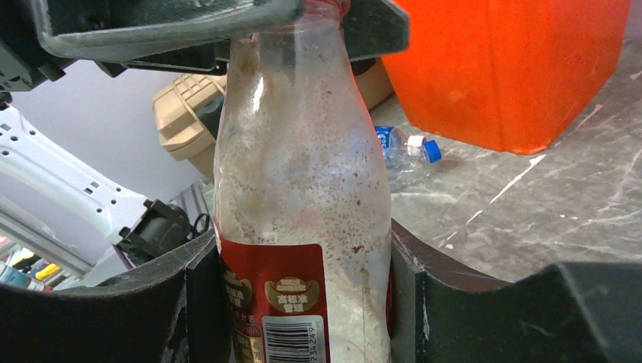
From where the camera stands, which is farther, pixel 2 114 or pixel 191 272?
pixel 2 114

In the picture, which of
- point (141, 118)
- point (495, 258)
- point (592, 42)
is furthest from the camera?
point (141, 118)

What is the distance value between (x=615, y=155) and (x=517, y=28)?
19.9cm

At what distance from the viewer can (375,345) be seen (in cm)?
10.8

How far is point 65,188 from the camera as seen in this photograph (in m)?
0.408

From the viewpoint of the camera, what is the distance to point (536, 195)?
0.380 m

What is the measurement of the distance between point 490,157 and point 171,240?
0.454 meters

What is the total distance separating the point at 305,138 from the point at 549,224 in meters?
0.361

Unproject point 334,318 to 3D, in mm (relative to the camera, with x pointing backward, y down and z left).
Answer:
(-102, 42, -4)

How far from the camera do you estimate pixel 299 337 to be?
10.2 cm

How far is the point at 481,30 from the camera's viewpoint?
33.7 centimetres

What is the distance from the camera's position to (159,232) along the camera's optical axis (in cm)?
44.7

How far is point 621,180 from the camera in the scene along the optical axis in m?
0.346

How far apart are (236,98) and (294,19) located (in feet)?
0.119

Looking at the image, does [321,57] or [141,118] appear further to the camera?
[141,118]

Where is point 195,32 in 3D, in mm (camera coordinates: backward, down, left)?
(-84, -38, 32)

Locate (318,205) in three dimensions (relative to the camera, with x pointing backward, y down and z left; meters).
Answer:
(-0.095, 0.007, 0.001)

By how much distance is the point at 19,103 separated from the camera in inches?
22.95

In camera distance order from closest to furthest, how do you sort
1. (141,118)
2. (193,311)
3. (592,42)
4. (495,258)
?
(193,311), (495,258), (592,42), (141,118)

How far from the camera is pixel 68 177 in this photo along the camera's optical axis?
41.1 centimetres

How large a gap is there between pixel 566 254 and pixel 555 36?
0.220m

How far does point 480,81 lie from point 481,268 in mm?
216
